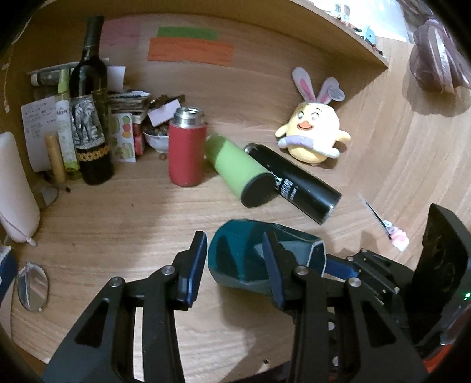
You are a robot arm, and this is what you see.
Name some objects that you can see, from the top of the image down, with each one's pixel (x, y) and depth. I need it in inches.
orange paper strip: [162, 49]; 11.8 in
red thermos bottle: [187, 132]; 9.7 in
yellow duck plush toy: [310, 134]; 16.4 in
white bowl: [160, 144]; 14.0 in
green tumbler: [249, 181]; 10.2 in
black cylindrical bottle: [316, 199]; 10.5 in

